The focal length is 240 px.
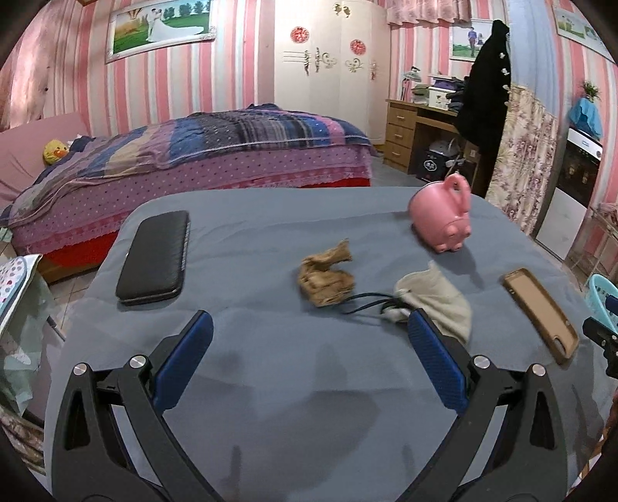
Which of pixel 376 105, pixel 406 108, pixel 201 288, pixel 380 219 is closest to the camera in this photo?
pixel 201 288

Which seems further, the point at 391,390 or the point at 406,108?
the point at 406,108

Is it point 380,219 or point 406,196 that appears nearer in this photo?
point 380,219

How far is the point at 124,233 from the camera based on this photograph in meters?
0.285

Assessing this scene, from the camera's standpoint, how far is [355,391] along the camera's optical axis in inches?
5.61

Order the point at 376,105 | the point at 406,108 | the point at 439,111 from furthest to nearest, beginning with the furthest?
1. the point at 376,105
2. the point at 406,108
3. the point at 439,111

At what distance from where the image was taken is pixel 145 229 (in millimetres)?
267

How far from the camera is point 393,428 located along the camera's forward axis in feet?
0.383

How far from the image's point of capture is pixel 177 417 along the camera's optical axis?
114mm

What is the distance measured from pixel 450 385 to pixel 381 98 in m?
3.291

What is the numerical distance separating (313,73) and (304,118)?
1.488 metres

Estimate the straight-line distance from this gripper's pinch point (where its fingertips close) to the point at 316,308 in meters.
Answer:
0.077

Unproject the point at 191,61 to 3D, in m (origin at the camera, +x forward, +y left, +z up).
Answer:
(1.855, 1.336, 2.088)

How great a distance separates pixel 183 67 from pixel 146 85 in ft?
1.543

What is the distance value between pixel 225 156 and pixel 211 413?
97.0cm

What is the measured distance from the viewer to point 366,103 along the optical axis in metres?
2.513

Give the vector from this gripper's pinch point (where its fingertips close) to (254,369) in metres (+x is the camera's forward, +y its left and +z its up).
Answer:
(0.024, 0.039, -0.056)

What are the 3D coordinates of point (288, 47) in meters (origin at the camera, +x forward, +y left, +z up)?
(1.794, 0.206, 2.013)

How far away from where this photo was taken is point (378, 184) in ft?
6.259

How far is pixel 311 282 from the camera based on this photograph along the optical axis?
0.200 m

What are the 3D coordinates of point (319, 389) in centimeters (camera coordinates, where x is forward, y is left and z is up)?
(14.4, -0.8, -10.0)

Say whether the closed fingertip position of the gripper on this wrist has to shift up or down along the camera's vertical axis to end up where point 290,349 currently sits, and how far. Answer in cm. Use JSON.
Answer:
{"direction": "down", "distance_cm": 4.5}

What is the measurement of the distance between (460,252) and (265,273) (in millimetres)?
255

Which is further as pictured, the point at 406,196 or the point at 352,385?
the point at 406,196

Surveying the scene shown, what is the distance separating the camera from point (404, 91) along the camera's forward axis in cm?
222.4

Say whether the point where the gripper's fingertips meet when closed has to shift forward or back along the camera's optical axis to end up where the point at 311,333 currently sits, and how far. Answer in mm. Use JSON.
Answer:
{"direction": "forward", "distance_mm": 54}

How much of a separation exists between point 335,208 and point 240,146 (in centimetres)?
75.8
